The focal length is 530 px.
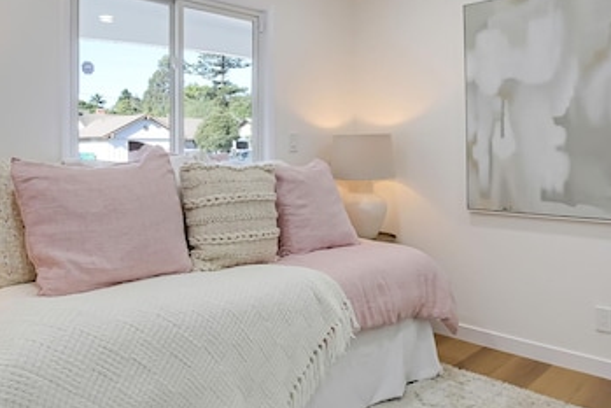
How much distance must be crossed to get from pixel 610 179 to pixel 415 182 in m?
1.12

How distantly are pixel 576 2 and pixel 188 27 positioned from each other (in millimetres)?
2045

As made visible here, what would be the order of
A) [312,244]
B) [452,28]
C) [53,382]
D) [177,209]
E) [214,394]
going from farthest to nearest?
1. [452,28]
2. [312,244]
3. [177,209]
4. [214,394]
5. [53,382]

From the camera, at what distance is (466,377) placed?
2.73 m

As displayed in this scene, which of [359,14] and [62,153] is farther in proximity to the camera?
[359,14]

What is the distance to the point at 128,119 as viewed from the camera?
2.65 metres

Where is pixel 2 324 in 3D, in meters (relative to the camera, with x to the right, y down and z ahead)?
(-0.86, 0.34, 1.52)

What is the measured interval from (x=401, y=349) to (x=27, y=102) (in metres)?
1.99

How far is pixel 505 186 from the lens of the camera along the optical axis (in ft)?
9.90

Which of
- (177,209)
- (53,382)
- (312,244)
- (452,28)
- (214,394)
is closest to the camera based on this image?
(53,382)

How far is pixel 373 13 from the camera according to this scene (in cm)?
358

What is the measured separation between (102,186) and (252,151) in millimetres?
1355

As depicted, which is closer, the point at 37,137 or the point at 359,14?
the point at 37,137

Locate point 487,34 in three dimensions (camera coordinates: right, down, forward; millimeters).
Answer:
(1041, -980, 2987)

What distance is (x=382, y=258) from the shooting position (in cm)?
250

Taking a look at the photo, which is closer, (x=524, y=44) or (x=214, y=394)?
(x=214, y=394)

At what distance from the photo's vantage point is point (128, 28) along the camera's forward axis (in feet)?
8.58

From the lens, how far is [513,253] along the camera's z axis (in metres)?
3.07

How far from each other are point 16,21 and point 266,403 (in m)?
1.83

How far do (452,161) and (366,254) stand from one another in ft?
3.47

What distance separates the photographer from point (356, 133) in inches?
140

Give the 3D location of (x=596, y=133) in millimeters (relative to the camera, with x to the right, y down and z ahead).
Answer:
(1439, -356, 2652)

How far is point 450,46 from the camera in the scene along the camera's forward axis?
3.18 meters
